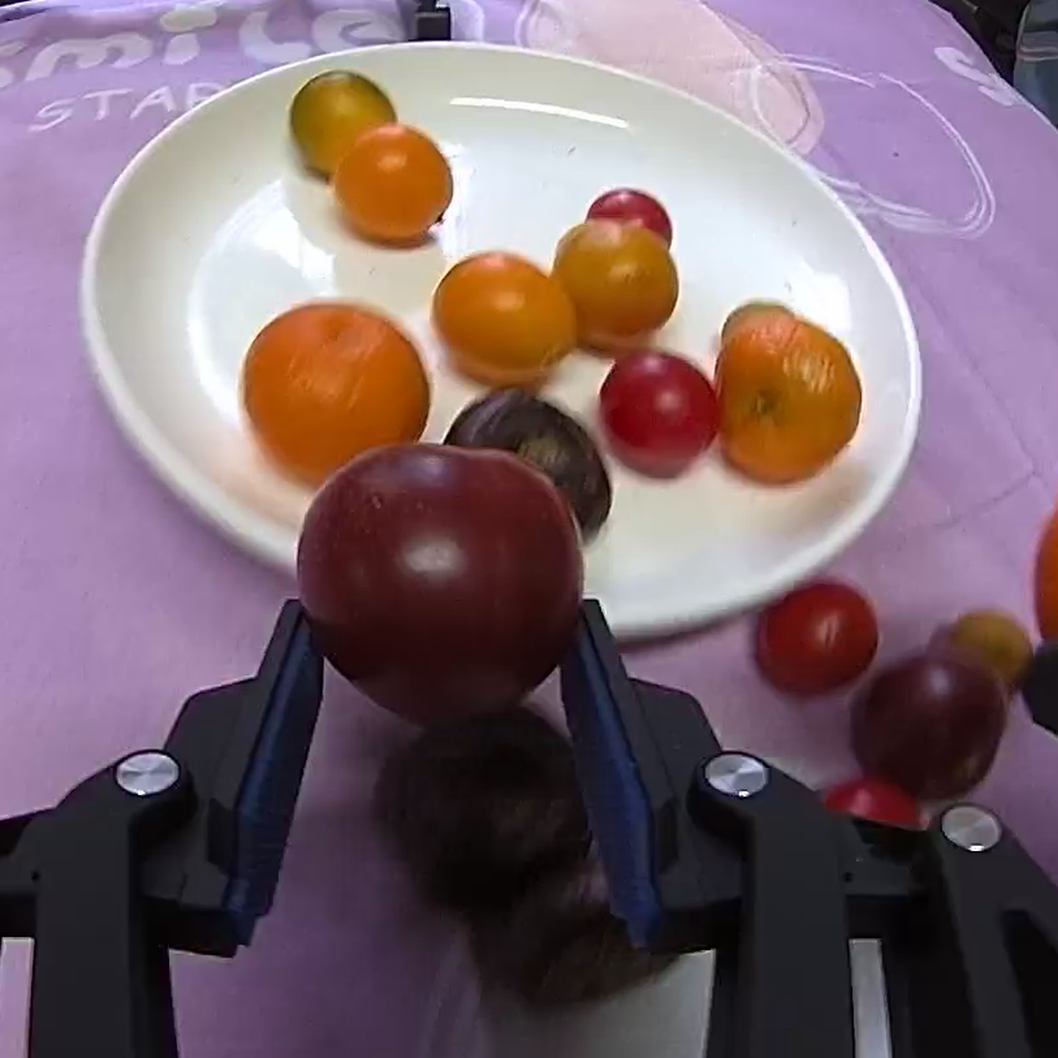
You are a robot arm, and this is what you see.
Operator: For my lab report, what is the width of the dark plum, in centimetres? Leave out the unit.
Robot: 3.9
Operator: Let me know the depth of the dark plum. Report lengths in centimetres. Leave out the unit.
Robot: 9.9
